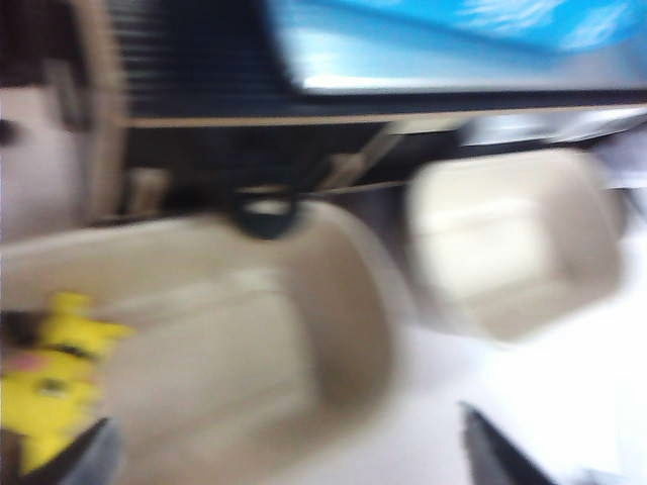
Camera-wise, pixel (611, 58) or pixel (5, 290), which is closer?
pixel (5, 290)
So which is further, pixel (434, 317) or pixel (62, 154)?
pixel (434, 317)
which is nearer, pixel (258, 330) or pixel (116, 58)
pixel (116, 58)
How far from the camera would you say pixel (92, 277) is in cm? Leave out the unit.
17.3
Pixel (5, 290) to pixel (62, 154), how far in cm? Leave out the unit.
9.0
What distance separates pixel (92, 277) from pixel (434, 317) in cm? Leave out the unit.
18.0
